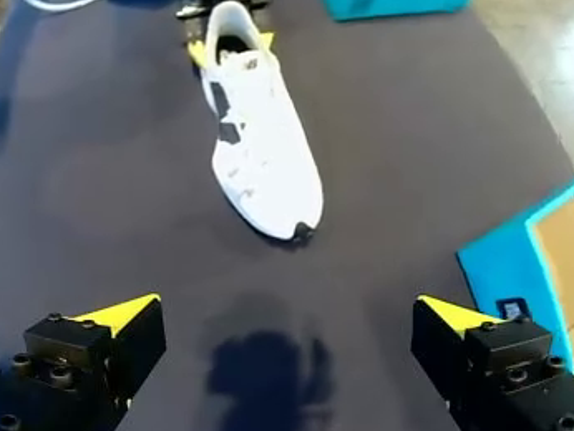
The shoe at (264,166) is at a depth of 358 millimetres.
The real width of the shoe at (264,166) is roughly 91 millimetres.
